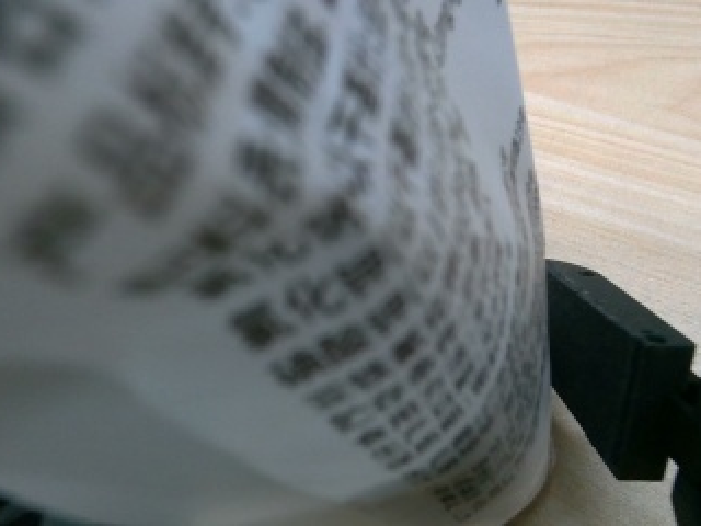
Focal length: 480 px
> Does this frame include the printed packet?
yes
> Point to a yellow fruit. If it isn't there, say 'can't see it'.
can't see it
